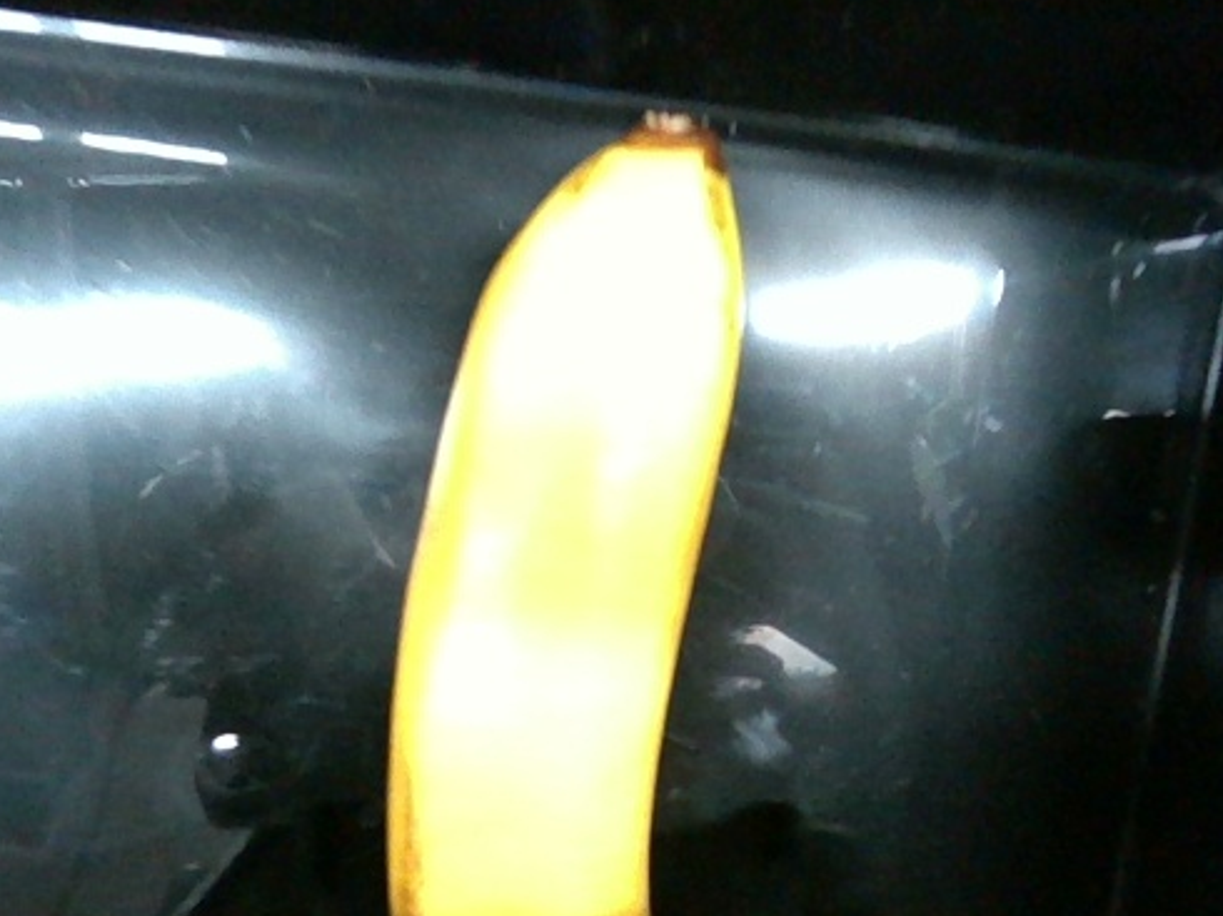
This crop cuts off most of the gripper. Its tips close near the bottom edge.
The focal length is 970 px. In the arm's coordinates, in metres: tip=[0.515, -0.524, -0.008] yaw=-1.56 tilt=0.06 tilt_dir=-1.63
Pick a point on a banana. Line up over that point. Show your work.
Banana: at (590, 413)
Where the gripper would land: (556, 895)
Gap right in the picture ≈ 0.006 m
Gap up in the picture ≈ 0.080 m
Picture right, in the arm's axes = (cos(yaw), sin(yaw)) = (cos(-1.56), sin(-1.56)) = (0.011, -1.000)
Picture up, in the arm's axes = (-sin(yaw), cos(yaw)) = (1.000, 0.011)
Move = gap right * picture right + gap up * picture up = 0.006 * (0.011, -1.000) + 0.080 * (1.000, 0.011) = (0.080, -0.005) m
Target = tip + move = (0.515, -0.524) + (0.080, -0.005) = (0.595, -0.529) m
Length of the move = sqrt(0.080^2 + (-0.005)^2) = 0.080 m
Lined up before the move (within 0.02 m)? 0.080 >= 0.02, so no
